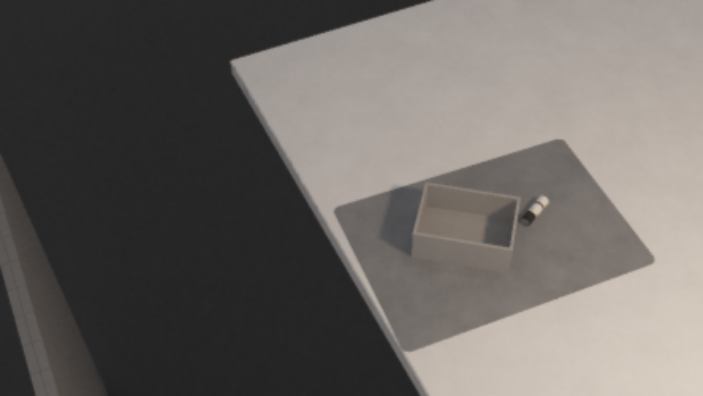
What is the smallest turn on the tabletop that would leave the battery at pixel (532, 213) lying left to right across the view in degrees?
52
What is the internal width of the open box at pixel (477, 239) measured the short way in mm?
82
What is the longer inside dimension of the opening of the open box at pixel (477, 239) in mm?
117
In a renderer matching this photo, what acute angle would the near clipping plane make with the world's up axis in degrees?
48
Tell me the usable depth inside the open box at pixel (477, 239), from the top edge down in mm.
42
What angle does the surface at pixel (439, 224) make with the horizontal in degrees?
0
